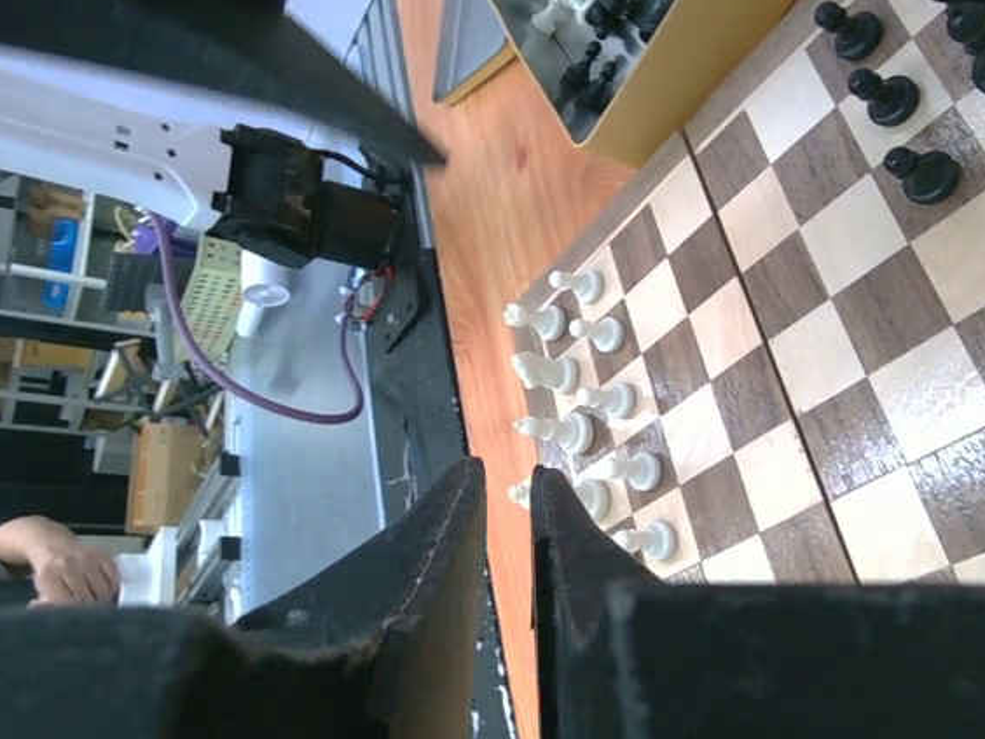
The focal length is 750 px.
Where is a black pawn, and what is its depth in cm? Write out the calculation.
Position in the image: (860, 28)
Edges: (818, 25), (879, 42)
Span in pixels = sqrt((879 - 818)^2 + (42 - 25)^2) = 63 px
Actual span ≈ 2.2 cm
Distance = focal length * actual span / span in pixels = 750 * 2.2 / 63 = 26.2 cm
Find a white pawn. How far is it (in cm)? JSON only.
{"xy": [545, 320], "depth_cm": 37.2}
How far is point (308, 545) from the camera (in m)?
0.700
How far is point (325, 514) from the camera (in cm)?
67.7
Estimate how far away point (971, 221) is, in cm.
21.5
